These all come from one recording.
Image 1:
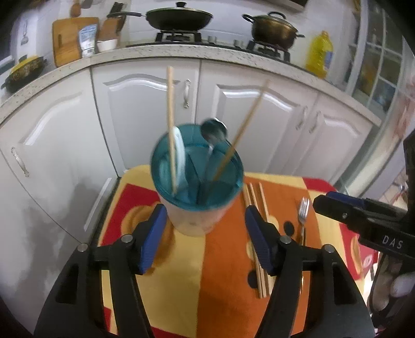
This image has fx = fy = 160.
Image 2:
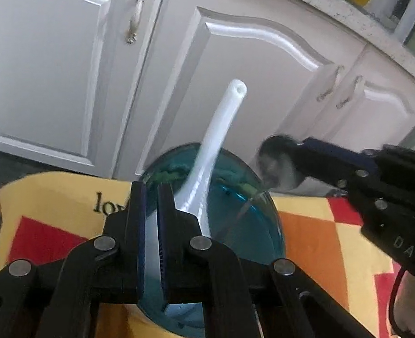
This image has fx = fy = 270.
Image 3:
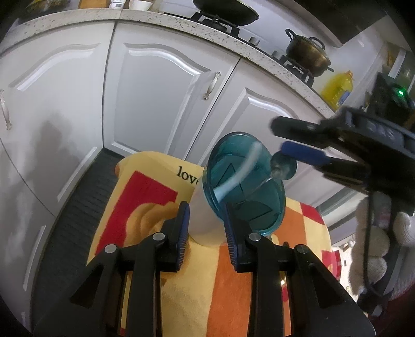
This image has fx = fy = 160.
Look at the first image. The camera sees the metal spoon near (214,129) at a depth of 21.8 centimeters.
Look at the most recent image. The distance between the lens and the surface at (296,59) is 51.7 centimeters.
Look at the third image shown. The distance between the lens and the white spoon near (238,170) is 22.2 centimeters.
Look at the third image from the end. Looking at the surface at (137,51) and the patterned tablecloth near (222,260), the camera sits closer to the patterned tablecloth near (222,260).
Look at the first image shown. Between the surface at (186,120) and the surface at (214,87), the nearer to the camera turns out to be the surface at (214,87).
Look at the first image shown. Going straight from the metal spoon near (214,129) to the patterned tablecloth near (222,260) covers 20.5 centimeters.
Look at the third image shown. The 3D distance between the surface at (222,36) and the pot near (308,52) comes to 46.1 centimeters.
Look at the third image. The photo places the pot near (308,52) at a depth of 45.6 centimeters.
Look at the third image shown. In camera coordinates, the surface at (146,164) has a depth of 28.6 centimeters.
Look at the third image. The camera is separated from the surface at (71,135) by 43.6 centimeters.
